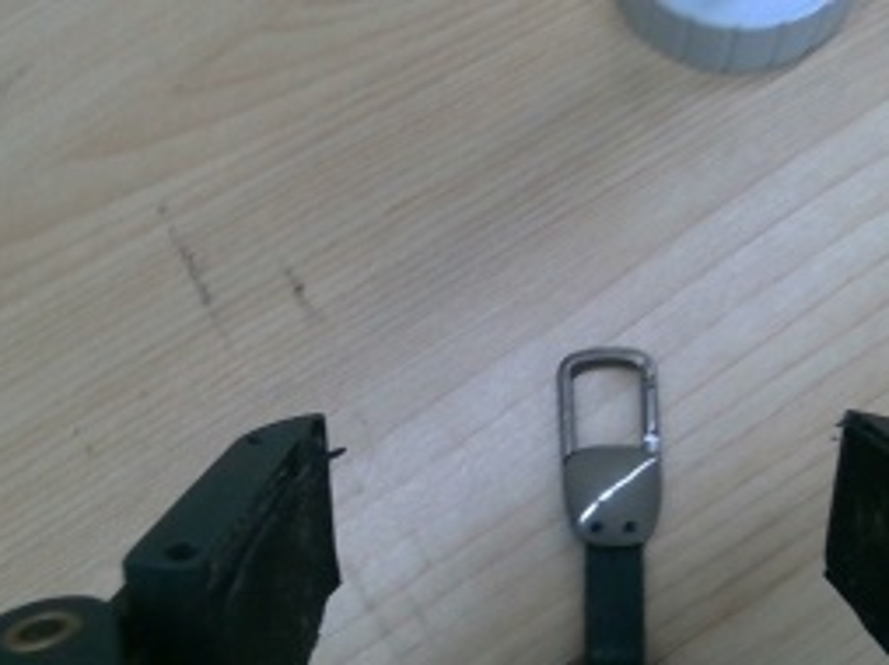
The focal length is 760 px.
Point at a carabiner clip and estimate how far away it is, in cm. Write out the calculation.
Pixel: (610, 474)
Edge pixels: (606, 347), (615, 543)
Apparent span = sqrt((615 - 606)^2 + (543 - 347)^2) = 196 px
True span: about 4.3 cm
Depth = focal length * true span / apparent span = 760 * 4.3 / 196 = 16.7 cm
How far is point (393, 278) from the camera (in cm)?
17.8
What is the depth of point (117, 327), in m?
0.184
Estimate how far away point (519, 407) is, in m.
0.171
